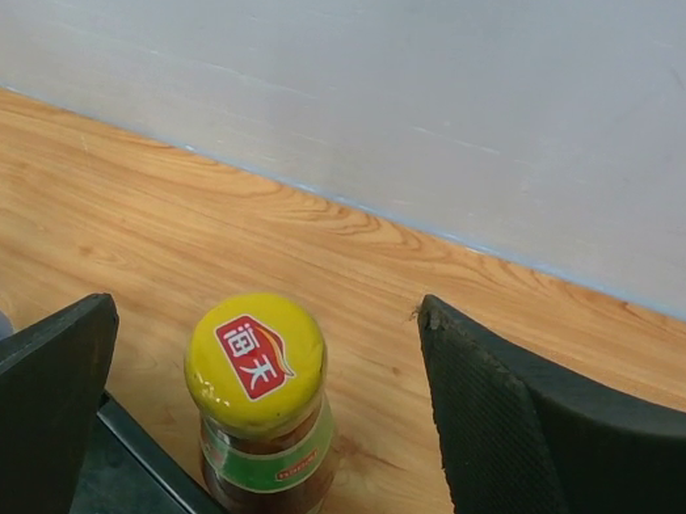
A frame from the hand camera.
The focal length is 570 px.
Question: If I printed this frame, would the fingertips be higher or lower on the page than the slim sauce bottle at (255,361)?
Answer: In the frame, the fingertips appear higher than the slim sauce bottle at (255,361).

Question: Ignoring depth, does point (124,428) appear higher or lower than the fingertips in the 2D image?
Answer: Point (124,428) is lower in the 2D image.

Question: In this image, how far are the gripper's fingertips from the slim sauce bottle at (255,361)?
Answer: It measures 2.5 centimetres.

